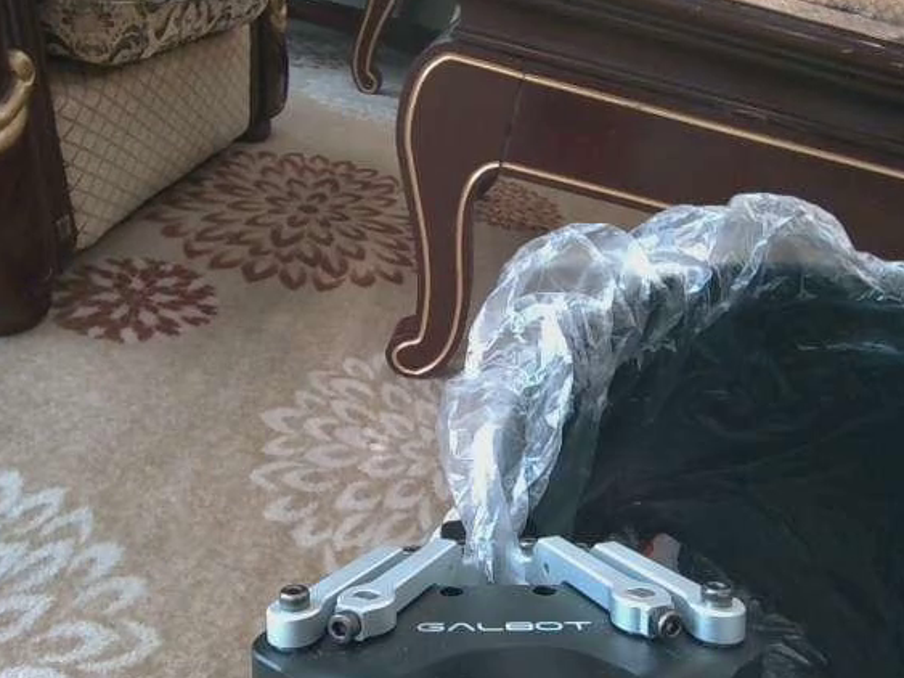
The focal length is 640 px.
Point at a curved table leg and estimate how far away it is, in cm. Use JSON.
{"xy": [456, 108], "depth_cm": 66.4}
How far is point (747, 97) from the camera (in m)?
0.61
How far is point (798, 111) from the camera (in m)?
0.62
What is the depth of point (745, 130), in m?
0.64
